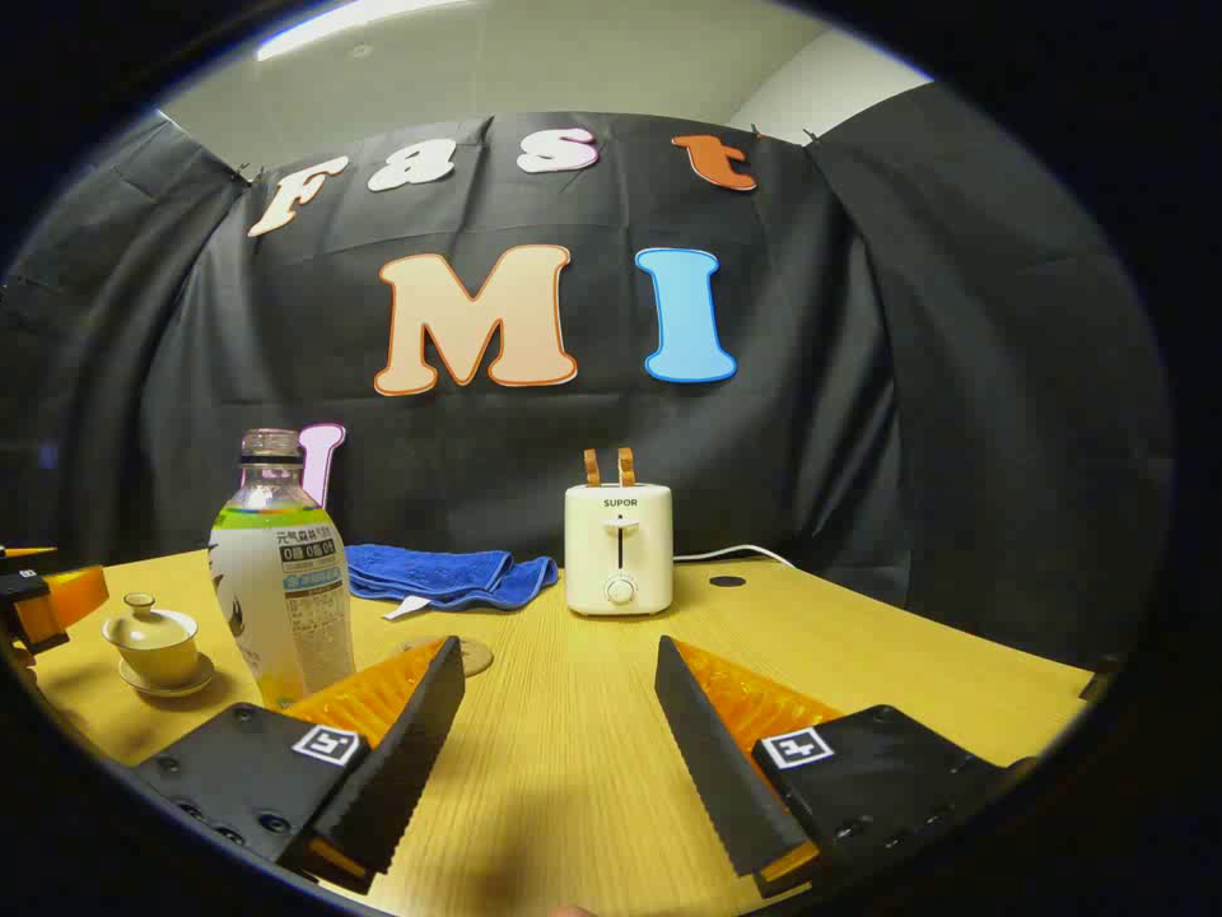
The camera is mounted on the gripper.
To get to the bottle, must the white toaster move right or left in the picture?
left
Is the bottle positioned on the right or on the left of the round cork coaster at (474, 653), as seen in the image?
left
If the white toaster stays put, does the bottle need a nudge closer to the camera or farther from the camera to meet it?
farther
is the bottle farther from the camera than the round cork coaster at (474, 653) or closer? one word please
closer
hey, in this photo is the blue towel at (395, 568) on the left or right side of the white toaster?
left
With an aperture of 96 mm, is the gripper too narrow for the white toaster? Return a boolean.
true
